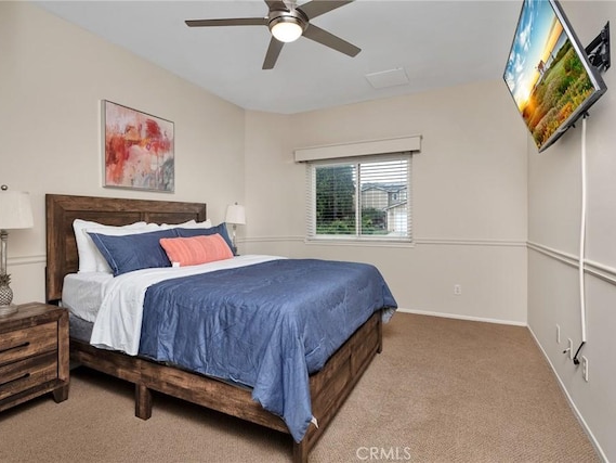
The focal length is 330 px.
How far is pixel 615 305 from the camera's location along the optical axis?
4.73 feet

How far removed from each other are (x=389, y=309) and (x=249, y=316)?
173 cm

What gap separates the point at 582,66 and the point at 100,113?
3325 millimetres

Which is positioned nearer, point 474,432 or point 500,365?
point 474,432

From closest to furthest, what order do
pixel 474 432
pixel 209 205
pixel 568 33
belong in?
1. pixel 568 33
2. pixel 474 432
3. pixel 209 205

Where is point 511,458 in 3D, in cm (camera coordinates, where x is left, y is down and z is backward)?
(-99, 111, -162)

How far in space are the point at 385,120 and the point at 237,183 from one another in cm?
216

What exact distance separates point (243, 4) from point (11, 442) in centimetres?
309

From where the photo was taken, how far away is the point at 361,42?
2.99m

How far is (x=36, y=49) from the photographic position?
242cm

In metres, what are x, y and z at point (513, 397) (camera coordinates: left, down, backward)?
(-1.35, 1.08, -2.17)

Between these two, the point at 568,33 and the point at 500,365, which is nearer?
the point at 568,33

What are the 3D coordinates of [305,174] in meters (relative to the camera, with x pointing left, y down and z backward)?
(0.03, -0.84, -4.85)

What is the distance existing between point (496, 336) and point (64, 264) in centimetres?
394

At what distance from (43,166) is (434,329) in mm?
3855

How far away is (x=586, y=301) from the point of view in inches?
69.8

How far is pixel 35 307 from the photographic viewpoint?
2.18 metres

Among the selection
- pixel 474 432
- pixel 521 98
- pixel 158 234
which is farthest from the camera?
pixel 158 234

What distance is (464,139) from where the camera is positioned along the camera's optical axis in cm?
390

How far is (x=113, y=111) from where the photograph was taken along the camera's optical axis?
291 cm

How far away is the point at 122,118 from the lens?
2.99 m

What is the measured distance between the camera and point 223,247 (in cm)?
317

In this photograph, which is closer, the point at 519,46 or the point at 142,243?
the point at 519,46
